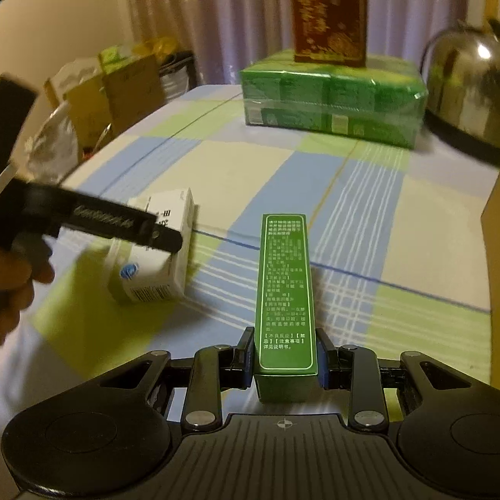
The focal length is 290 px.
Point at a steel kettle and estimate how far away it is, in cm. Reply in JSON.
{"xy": [481, 89], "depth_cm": 28.8}
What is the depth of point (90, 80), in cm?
74.0
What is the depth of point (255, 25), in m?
0.995
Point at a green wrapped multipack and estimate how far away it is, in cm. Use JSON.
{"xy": [331, 103], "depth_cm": 34.1}
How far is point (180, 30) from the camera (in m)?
1.101
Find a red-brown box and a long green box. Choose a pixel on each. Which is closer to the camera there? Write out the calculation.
Red-brown box: pixel (329, 30), depth ≈ 30.1 cm
Long green box: pixel (287, 284), depth ≈ 13.6 cm
Comparison: 13.6 < 30.1
Closer: long green box
